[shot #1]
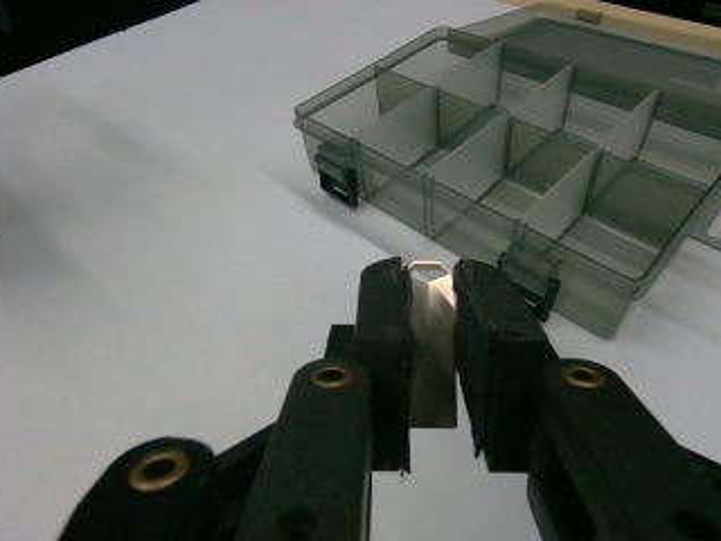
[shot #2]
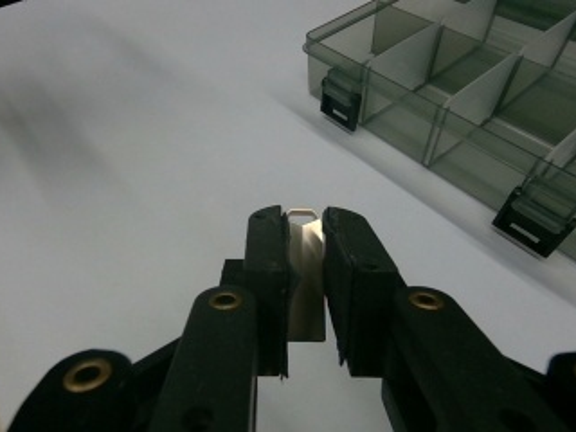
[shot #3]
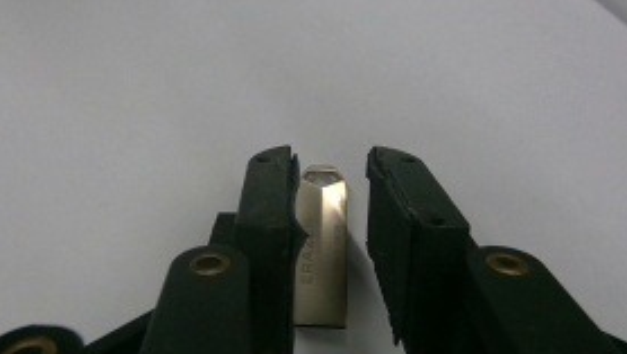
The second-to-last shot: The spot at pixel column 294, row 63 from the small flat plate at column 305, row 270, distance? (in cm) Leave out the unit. 23.0
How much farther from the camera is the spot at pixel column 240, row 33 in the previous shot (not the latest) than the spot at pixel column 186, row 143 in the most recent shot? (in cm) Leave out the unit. 18.9
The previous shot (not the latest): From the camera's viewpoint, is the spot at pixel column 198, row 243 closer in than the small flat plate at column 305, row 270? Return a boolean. False
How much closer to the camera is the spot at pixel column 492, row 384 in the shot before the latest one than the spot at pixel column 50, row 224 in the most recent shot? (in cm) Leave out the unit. 6.5
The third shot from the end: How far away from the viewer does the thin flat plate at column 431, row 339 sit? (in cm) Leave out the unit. 9.1
